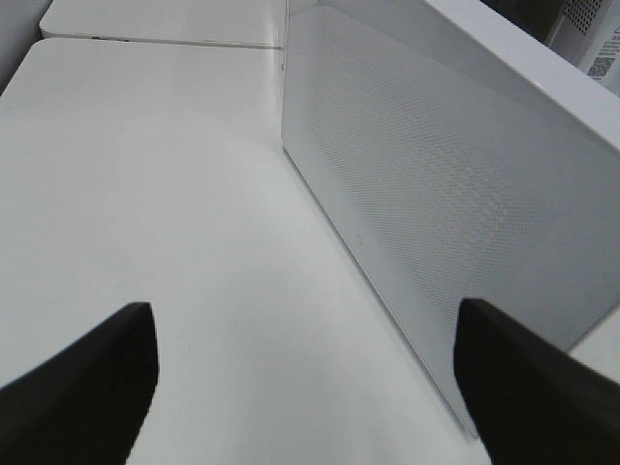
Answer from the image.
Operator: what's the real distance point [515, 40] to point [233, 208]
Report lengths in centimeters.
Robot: about 30.1 centimeters
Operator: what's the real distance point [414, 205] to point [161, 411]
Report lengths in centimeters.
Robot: about 22.7 centimeters
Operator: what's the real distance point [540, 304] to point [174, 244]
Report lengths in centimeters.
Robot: about 30.7 centimeters
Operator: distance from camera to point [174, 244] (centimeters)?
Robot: about 43.5 centimeters
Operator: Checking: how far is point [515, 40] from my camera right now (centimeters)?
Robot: about 23.7 centimeters
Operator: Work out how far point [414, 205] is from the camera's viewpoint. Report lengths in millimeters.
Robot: about 321 millimeters
